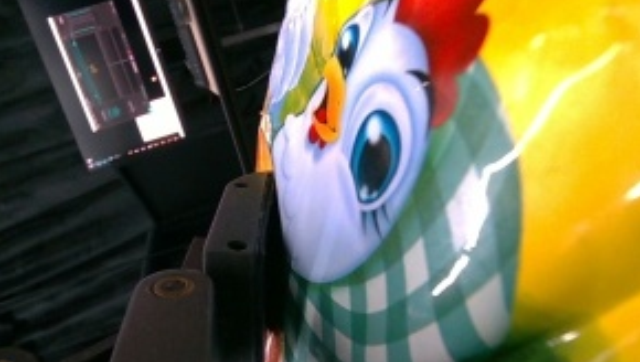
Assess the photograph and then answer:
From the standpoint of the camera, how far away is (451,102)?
0.06m

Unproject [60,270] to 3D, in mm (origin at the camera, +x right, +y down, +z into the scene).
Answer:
(-1201, 414, 2153)

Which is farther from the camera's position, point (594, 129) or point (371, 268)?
point (371, 268)

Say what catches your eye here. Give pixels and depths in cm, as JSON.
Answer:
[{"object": "cartoon chicken", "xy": [369, 160], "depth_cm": 7.5}]

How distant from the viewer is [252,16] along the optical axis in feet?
6.21

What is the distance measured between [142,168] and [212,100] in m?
0.35

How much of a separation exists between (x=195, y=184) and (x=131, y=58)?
20.88 inches

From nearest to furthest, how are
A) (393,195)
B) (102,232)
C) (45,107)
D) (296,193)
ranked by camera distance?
(393,195) < (296,193) < (45,107) < (102,232)

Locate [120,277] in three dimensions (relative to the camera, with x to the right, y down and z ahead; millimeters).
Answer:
(-948, 456, 2217)

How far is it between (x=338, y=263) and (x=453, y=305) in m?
0.03

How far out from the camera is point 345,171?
81 millimetres

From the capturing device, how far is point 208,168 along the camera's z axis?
1843 millimetres

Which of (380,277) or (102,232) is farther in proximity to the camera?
(102,232)

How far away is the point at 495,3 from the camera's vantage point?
0.06 meters

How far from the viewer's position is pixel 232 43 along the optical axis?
1.68 meters

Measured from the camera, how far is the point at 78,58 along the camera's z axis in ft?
5.17

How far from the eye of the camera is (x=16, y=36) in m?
1.88

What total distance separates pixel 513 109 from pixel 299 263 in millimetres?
51
